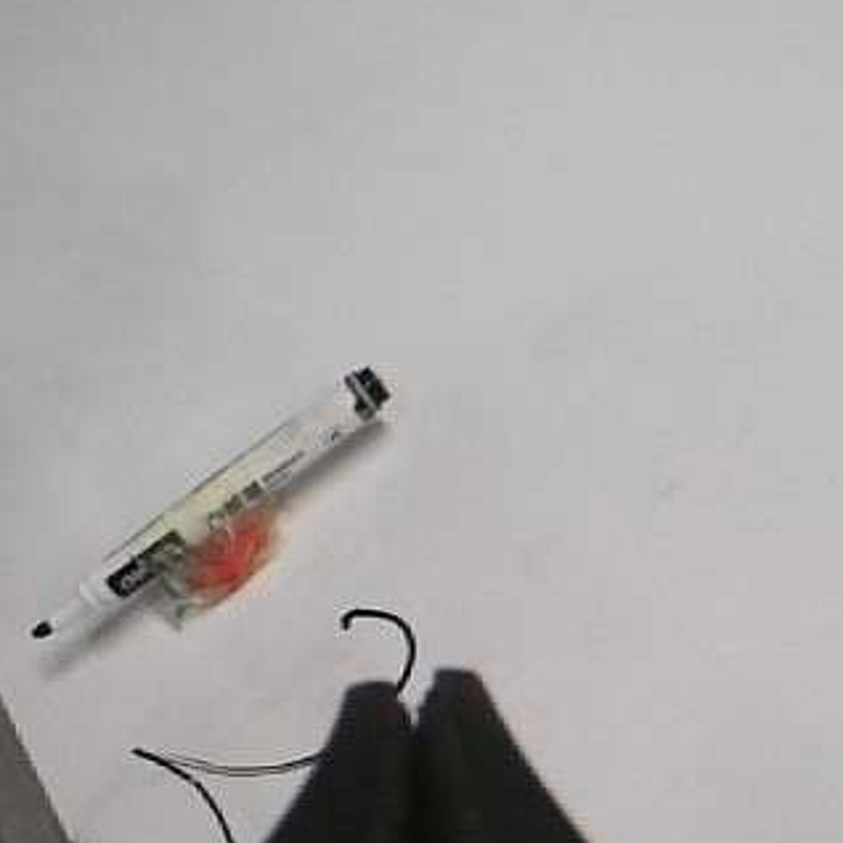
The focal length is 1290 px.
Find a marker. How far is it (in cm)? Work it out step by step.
Pixel: (327, 422)
Edges: (35, 637), (383, 381)
Span in pixels = √((383 − 35)² + (637 − 381)²) = 432 px
Real span ≈ 13.9 cm
Depth = focal length × real span ÷ span in pixels = 1290 × 13.9 ÷ 432 = 41.5 cm
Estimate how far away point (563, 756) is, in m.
0.330
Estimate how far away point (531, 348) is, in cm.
41.2
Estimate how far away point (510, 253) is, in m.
0.441
